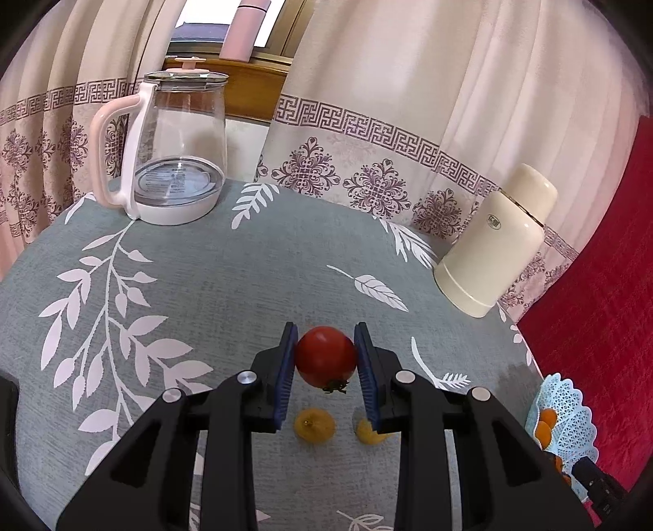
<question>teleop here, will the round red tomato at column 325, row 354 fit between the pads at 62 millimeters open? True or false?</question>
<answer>True.</answer>
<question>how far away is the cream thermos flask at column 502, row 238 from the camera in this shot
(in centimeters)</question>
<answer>28.6 centimeters.</answer>
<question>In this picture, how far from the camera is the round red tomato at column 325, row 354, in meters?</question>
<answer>0.104 meters.</answer>
